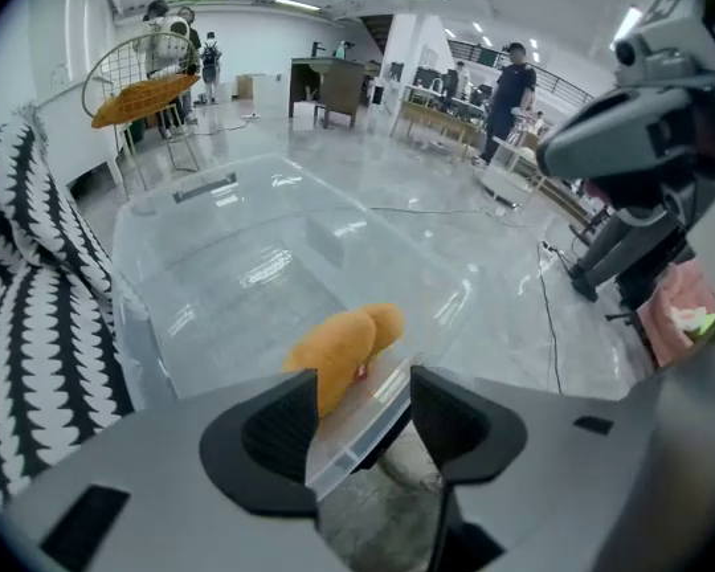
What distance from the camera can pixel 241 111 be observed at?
7.142ft

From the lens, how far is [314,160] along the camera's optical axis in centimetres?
123.1

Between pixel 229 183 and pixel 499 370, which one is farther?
pixel 499 370

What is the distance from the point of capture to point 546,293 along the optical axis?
0.813 metres

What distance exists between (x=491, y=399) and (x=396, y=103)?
558.6cm

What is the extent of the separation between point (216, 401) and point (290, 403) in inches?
1.26

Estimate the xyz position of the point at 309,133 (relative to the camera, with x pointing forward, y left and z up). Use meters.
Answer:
(1.691, 0.506, 1.544)

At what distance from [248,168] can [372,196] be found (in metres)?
0.709

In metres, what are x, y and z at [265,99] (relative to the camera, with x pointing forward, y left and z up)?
(2.610, 1.717, 3.341)

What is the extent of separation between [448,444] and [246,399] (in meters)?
0.091

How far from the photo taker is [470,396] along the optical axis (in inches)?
2.74

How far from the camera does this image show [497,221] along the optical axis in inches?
45.98

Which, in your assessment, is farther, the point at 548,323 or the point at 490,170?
the point at 490,170

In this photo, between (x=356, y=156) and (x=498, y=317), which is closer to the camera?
(x=498, y=317)

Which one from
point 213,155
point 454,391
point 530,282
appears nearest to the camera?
point 454,391

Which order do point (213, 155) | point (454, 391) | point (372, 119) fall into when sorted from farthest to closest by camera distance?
point (372, 119), point (213, 155), point (454, 391)

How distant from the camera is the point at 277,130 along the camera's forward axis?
1.658 meters

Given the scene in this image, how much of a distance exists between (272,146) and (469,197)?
63.49 inches

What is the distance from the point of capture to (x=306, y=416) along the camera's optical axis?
0.309 ft

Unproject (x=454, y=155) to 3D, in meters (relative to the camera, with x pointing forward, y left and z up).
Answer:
(2.142, -1.263, 1.700)

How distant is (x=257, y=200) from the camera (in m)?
0.504

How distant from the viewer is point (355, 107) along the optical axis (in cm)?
196.7

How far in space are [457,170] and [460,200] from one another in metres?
0.833
